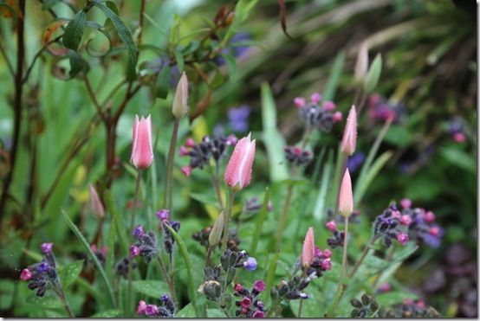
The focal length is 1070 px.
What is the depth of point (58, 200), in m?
1.364
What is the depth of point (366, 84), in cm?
108.5
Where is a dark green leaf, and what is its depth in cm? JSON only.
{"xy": [74, 31], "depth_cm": 91.7}
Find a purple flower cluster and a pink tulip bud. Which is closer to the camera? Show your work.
Purple flower cluster: pixel (407, 225), depth ≈ 98.9 cm
Pink tulip bud: pixel (241, 164), depth ≈ 83.4 cm
Depths: 83.4 < 98.9
Closer to the camera: pink tulip bud
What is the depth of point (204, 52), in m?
1.084
